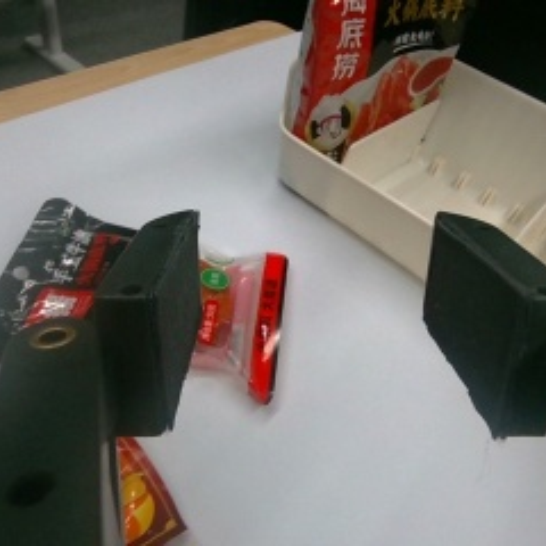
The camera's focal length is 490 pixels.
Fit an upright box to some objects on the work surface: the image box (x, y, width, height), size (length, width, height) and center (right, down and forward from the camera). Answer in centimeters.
1. red clear snack packet: [191, 250, 98, 155], [9.8, 5.1, 2.3], [-2.0, 2.4, 27.9] cm

